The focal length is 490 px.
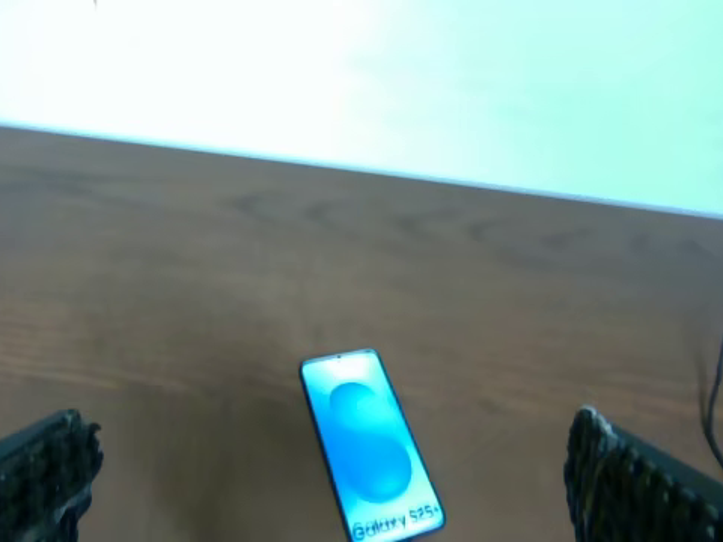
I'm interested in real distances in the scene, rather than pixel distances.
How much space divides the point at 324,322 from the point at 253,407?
0.110 metres

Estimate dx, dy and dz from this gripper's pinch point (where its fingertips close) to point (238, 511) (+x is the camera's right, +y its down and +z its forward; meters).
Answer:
(-0.081, 0.136, 0.245)

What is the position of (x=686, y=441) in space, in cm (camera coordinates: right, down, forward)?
(30.1, 15.9, 46.6)

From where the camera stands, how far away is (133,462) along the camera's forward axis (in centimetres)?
34.5

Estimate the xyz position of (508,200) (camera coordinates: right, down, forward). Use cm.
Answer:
(20.2, -9.7, 68.6)

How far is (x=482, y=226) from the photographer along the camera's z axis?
0.632m

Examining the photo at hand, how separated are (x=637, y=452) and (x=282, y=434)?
339 mm

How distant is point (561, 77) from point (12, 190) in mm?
638

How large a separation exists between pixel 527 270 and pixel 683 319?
0.620 feet

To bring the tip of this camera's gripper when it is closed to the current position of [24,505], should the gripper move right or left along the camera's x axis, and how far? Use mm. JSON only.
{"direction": "left", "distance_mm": 45}

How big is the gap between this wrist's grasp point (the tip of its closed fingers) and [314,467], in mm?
303

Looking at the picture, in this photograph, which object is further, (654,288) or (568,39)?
(654,288)

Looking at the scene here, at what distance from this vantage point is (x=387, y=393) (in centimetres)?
42.2

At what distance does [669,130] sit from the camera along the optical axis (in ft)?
2.175

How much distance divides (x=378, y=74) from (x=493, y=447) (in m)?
0.421

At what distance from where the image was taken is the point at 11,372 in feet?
1.214

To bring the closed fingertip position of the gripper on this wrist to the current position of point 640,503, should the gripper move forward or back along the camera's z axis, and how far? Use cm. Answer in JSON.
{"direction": "back", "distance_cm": 1.9}

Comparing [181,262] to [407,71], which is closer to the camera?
[181,262]

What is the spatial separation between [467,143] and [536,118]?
90 mm

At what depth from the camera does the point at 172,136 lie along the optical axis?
0.610 m

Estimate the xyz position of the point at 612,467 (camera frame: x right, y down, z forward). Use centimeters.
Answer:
(4.1, 3.3, 8.3)

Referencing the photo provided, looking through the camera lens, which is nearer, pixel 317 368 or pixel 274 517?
pixel 274 517

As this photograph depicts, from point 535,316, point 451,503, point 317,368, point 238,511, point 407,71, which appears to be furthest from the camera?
point 407,71

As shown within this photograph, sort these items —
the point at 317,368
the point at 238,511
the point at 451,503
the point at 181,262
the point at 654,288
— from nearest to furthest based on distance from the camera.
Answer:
the point at 238,511, the point at 451,503, the point at 317,368, the point at 181,262, the point at 654,288

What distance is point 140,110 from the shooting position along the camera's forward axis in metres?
0.583

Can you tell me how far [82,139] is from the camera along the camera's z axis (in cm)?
59.0

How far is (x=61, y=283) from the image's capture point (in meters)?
0.437
